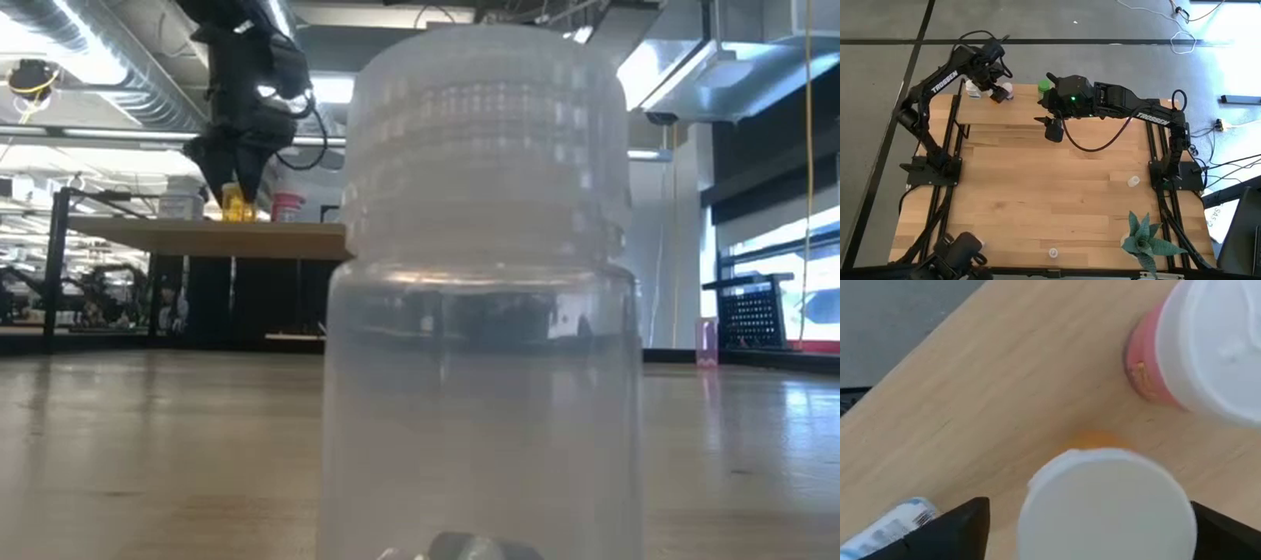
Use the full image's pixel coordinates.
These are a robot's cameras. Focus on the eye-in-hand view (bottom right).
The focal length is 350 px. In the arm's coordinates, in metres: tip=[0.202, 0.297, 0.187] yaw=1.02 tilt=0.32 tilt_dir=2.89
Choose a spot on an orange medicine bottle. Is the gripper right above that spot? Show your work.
Orange medicine bottle: pixel (1103, 532)
Spot straight below the gripper: (1084, 515)
Error right in the picture ≈ 0.005 m
Error up in the picture ≈ 0.002 m
Picture right, in the arm's axes = (cos(yaw), sin(yaw)) = (cos(1.02), sin(1.02)) = (0.523, 0.852)
Picture up, in the arm's axes = (-sin(yaw), cos(yaw)) = (-0.852, 0.523)
Move = error right × picture right + error up × picture up = 0.005 × (0.523, 0.852) + 0.002 × (-0.852, 0.523) = (0.001, 0.005) m
New position = tip + move = (0.202, 0.297) + (0.001, 0.005) = (0.203, 0.302) m
Distance to move = √(0.001² + 0.005²) = 0.005 m
Lined up (within 0.02 m)? 0.005 < 0.02, so yes
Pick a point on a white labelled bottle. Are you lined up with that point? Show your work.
White labelled bottle: pixel (869, 539)
Spot straight below the gripper: (1084, 515)
Error right in the picture ≈ -0.069 m
Error up in the picture ≈ -0.007 m
Picture right, in the arm's axes = (cos(yaw), sin(yaw)) = (cos(1.02), sin(1.02)) = (0.523, 0.852)
Picture up, in the arm's axes = (-sin(yaw), cos(yaw)) = (-0.852, 0.523)
Move = error right × picture right + error up × picture up = -0.069 × (0.523, 0.852) + (-0.007) × (-0.852, 0.523) = (-0.030, -0.062) m
New position = tip + move = (0.202, 0.297) + (-0.030, -0.062) = (0.172, 0.235) m
Distance to move = √((-0.030)² + (-0.062)²) = 0.069 m
Lined up (within 0.02 m)? 0.069 ≥ 0.02, so no
